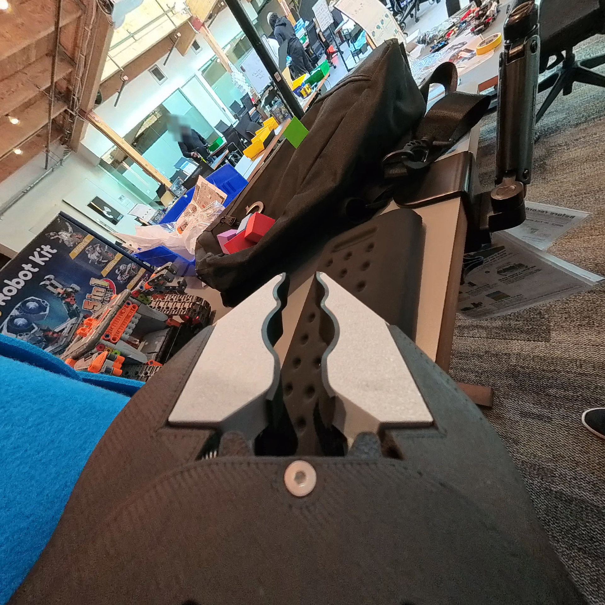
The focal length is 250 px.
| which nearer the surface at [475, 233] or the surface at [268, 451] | the surface at [268, 451] |
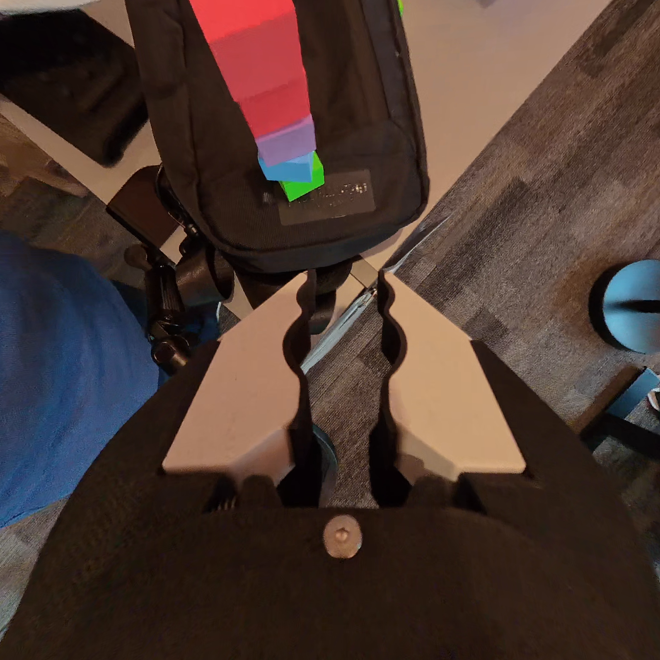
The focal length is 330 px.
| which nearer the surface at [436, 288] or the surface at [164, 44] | the surface at [164, 44] |
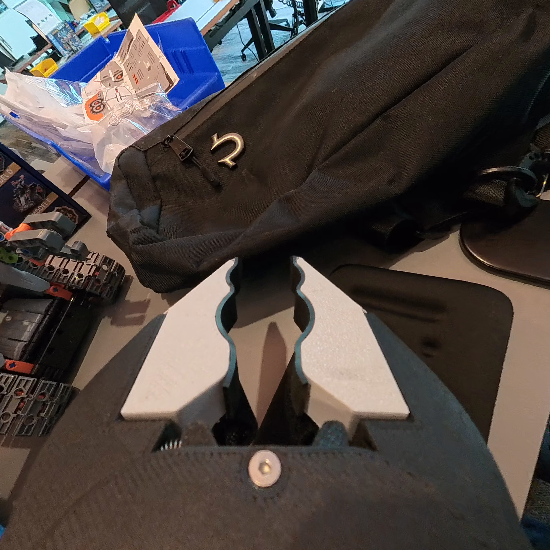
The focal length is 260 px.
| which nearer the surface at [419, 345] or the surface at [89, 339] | the surface at [419, 345] |
